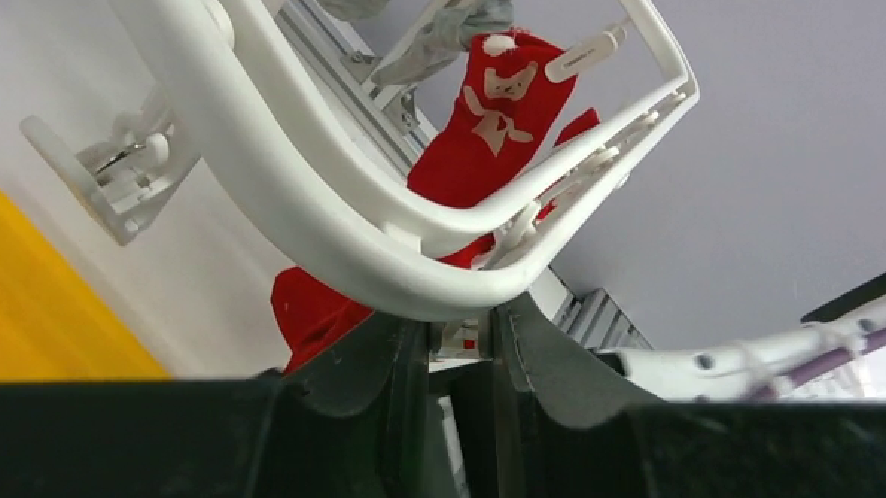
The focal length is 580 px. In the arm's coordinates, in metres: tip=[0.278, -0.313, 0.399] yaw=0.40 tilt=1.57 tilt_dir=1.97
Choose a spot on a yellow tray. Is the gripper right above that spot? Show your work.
Yellow tray: at (42, 325)
Going straight down, the gripper lands at: (459, 281)
Offset right in the image ≈ -0.098 m
Offset up in the image ≈ 0.112 m, ignoring height (the point only appears below the landing spot because of the viewpoint)
Image right, in the arm's axes = (cos(yaw), sin(yaw)) = (cos(0.40), sin(0.40)) = (0.921, 0.389)
Image up, in the arm's axes = (-sin(yaw), cos(yaw)) = (-0.389, 0.921)
Move = offset right × image right + offset up × image up = -0.098 × (0.921, 0.389) + 0.112 × (-0.389, 0.921) = (-0.134, 0.065) m
Goal = tip + move = (0.278, -0.313) + (-0.134, 0.065) = (0.144, -0.248) m
Distance to move = √((-0.134)² + 0.065²) = 0.149 m
Lined up (within 0.02 m)? 0.149 ≥ 0.02, so no
